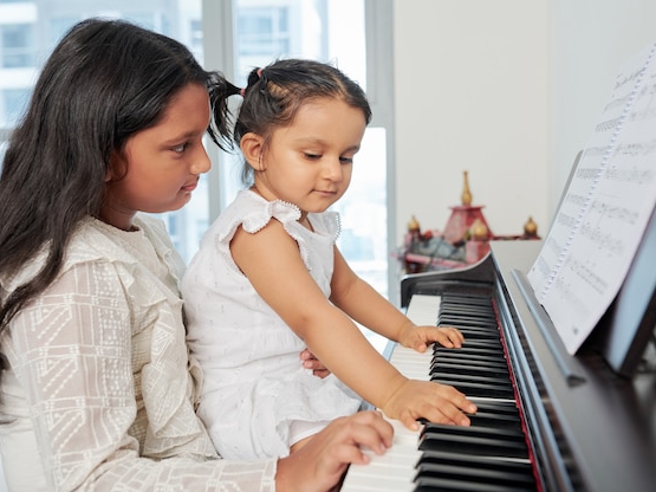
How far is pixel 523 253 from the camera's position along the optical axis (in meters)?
1.78

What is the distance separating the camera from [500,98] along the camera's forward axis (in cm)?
351

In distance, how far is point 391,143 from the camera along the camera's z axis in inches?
150

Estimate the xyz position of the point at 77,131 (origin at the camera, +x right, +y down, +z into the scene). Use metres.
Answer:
(-0.38, -0.17, 1.11)

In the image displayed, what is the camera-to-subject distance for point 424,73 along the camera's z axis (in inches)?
140

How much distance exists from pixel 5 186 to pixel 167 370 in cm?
38

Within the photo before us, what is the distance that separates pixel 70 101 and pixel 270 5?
3.13 meters

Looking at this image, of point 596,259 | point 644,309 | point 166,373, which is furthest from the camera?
point 166,373

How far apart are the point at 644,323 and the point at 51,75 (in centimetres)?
92

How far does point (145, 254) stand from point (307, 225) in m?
0.35

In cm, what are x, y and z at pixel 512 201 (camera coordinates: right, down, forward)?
(90, -22, 353)

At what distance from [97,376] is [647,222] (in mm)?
721

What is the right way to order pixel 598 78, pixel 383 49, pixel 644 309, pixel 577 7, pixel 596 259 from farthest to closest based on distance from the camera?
pixel 383 49 > pixel 577 7 > pixel 598 78 > pixel 596 259 > pixel 644 309

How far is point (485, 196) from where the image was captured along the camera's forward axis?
11.6 feet

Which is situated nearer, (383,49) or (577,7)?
(577,7)

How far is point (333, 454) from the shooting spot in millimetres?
890

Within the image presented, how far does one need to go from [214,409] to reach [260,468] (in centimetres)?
33

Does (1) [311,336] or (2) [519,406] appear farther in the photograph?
(1) [311,336]

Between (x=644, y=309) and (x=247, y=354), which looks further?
(x=247, y=354)

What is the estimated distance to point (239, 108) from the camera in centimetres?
153

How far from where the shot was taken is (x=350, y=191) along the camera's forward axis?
4055 mm

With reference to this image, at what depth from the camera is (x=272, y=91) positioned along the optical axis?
1.42m

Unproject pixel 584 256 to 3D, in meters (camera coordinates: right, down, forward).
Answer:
(0.33, 0.01, 0.92)
